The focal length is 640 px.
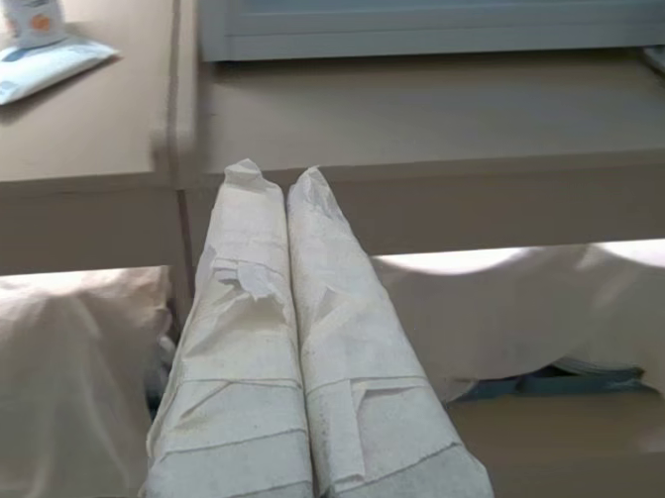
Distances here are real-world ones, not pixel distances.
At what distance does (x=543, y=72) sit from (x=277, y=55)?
0.209 metres

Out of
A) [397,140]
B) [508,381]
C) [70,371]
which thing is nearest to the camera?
[397,140]

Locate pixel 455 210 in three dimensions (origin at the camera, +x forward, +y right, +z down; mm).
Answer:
(498, 87, -29)

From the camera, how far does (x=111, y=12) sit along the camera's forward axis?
1.927 feet

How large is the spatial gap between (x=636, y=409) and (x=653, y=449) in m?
0.054

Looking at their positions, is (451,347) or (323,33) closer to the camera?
(323,33)

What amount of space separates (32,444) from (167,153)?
51.7 centimetres

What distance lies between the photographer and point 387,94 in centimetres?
50.6

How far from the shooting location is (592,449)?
0.877m

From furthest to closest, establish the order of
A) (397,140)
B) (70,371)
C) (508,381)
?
(508,381) → (70,371) → (397,140)

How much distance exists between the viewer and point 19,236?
0.448m

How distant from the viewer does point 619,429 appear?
2.945ft

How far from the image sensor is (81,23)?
0.572 m

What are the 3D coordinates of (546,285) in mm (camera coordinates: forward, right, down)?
(774, 234, 41)

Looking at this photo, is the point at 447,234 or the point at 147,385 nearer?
the point at 447,234

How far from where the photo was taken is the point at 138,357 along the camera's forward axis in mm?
757

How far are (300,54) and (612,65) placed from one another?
24.7 cm

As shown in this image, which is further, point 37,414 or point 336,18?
point 37,414

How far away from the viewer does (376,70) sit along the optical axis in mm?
527

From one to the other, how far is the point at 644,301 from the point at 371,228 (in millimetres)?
431

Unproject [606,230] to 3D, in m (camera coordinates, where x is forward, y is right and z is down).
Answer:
(0.545, 0.209, -0.015)

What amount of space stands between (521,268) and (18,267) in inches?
21.01

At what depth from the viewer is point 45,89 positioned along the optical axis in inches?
19.31
